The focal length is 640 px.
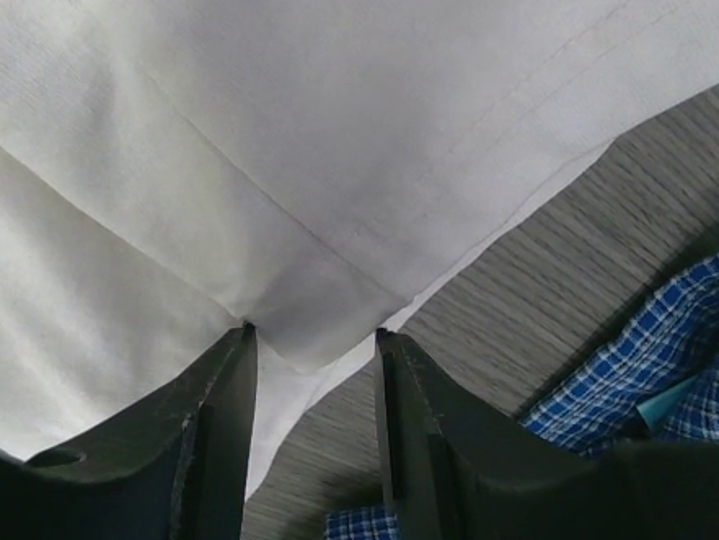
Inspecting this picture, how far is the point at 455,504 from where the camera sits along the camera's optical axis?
0.217 ft

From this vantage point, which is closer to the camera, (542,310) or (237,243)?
(237,243)

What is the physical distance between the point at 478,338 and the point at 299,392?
0.050 metres

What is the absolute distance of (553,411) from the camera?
7.34 inches

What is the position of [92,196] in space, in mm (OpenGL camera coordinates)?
(-52, 14, -121)

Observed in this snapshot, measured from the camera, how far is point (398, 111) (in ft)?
0.408

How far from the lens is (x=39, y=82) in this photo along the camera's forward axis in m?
0.107

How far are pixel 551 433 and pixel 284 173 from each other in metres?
0.117

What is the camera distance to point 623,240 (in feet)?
0.530

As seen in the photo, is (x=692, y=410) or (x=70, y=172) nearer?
(x=70, y=172)

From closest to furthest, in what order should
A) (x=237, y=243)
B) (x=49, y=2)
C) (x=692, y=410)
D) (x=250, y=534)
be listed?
(x=49, y=2) < (x=237, y=243) < (x=692, y=410) < (x=250, y=534)

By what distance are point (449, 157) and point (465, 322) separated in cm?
5.5

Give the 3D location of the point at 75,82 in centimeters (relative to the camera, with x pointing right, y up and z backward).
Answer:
(-5.0, 3.3, -10.9)

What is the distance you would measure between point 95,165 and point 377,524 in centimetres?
13.3

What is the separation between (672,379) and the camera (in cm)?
18.2

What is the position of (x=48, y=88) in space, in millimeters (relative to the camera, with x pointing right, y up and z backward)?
(-54, 31, -108)

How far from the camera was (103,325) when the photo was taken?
13.6 centimetres

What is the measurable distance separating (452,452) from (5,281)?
0.098m

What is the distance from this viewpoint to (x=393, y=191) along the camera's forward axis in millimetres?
133

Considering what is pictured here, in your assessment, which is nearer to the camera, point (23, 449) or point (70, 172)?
point (70, 172)

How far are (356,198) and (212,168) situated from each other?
0.098ft

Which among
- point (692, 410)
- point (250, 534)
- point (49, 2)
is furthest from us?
point (250, 534)

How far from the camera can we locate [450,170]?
0.434ft
